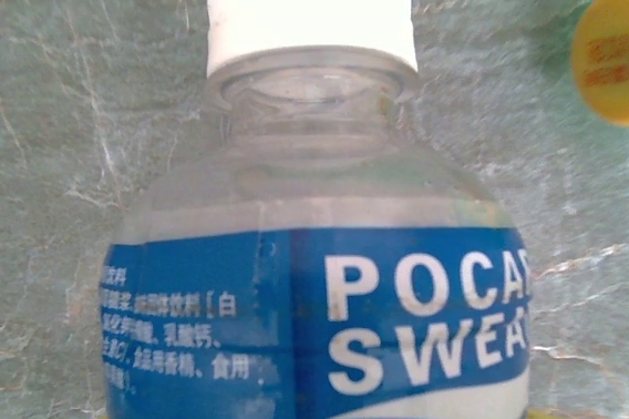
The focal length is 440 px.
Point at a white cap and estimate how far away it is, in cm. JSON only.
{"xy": [310, 30], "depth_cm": 6.6}
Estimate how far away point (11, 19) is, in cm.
9.5
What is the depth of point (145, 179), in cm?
10.3
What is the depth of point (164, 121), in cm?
10.3
